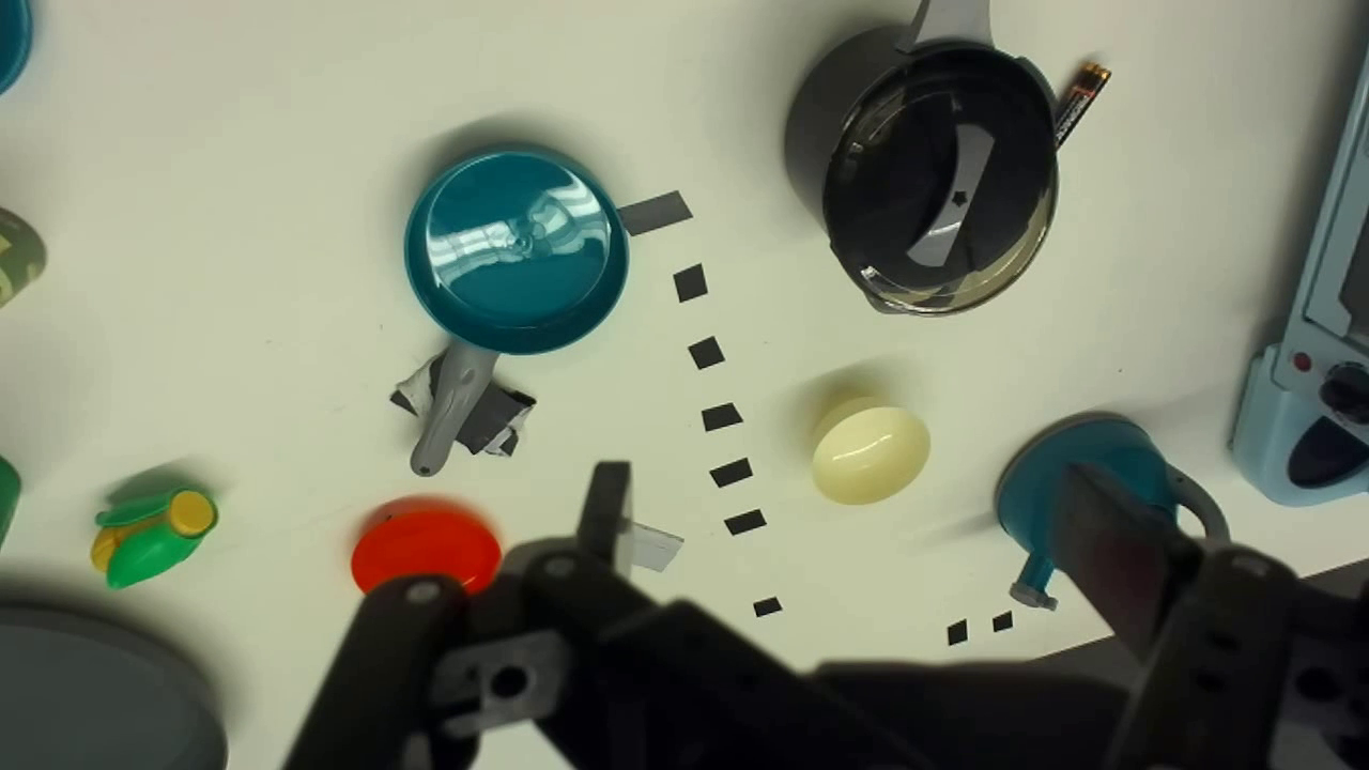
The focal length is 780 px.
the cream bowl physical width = 8 cm.
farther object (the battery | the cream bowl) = The cream bowl.
